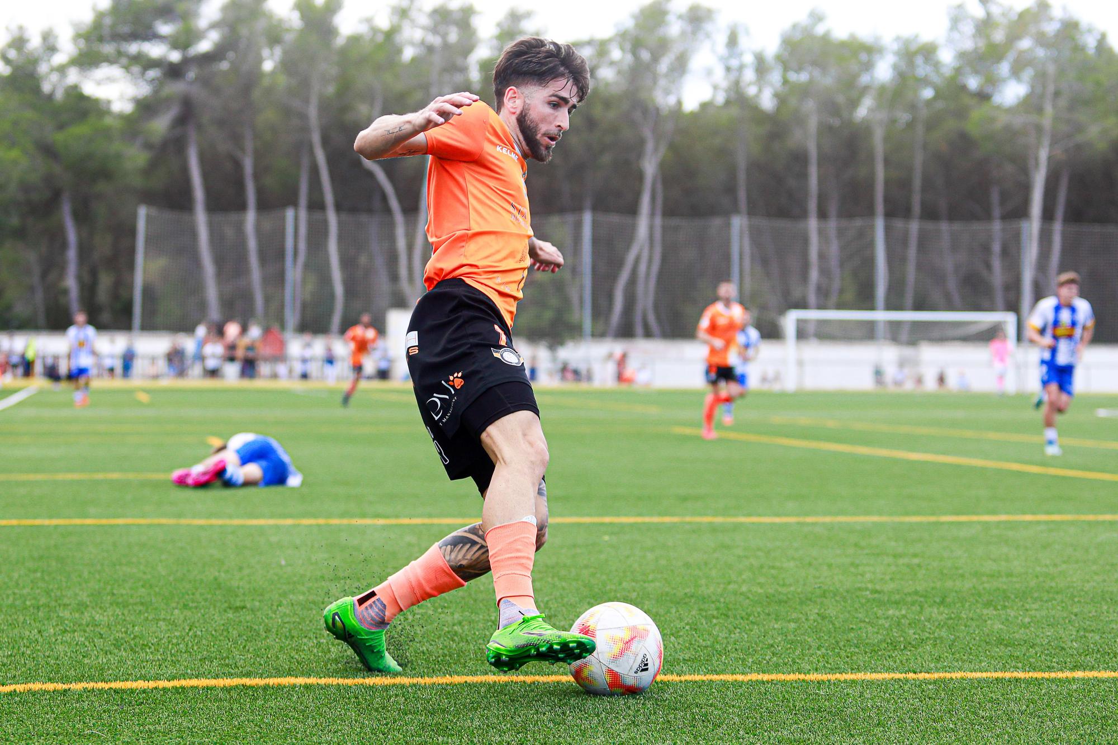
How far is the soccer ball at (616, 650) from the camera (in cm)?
325.8
